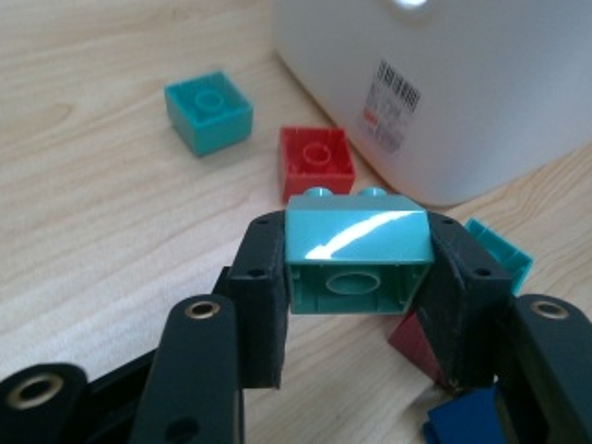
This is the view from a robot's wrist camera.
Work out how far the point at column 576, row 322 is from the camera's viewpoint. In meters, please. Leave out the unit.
0.063
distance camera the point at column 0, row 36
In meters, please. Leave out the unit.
0.231
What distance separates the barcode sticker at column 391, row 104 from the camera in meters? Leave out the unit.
0.168
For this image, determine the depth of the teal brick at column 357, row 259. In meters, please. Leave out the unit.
0.088
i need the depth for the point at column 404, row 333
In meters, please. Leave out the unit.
0.151
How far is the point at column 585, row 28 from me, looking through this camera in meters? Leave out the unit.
0.113
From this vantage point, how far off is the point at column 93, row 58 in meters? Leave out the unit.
0.232
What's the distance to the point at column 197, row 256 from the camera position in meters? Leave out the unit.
0.173
